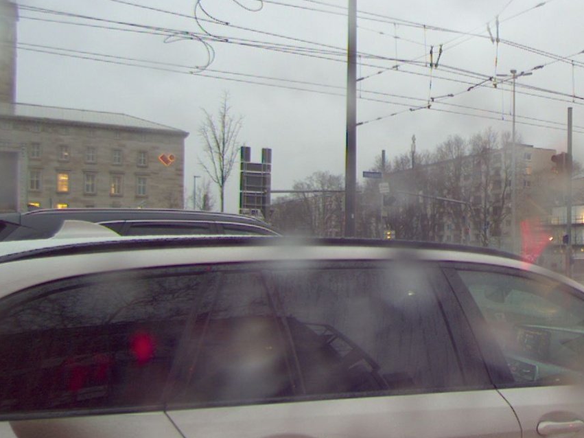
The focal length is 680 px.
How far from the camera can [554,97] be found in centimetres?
1430

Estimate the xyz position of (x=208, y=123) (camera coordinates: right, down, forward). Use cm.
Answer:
(-260, -293, 2275)

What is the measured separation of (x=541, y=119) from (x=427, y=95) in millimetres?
6636

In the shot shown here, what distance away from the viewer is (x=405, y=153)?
76.1 feet

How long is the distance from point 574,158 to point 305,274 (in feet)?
44.9

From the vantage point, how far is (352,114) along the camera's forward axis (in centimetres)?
2326

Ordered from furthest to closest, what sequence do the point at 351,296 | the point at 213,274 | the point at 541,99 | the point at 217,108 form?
1. the point at 217,108
2. the point at 541,99
3. the point at 351,296
4. the point at 213,274

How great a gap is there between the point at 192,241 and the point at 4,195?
2110 inches

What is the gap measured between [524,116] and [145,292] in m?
14.0

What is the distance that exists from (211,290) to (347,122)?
2150 cm

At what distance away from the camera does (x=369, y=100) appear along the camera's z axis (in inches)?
911

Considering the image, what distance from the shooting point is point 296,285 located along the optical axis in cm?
222

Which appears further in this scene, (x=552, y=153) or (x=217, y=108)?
(x=217, y=108)

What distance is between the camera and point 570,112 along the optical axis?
46.8 feet

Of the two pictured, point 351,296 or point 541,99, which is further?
point 541,99

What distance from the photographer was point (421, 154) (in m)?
23.1

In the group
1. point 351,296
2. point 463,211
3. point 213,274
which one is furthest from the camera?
point 463,211

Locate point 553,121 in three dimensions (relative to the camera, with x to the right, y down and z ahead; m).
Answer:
(5.81, -2.13, 14.43)

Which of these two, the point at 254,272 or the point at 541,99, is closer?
the point at 254,272

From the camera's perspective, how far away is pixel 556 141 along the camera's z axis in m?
14.5

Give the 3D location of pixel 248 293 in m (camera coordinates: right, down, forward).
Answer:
(-0.13, 0.22, 2.16)

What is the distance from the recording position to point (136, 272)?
192cm

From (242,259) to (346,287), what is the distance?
1.27 ft
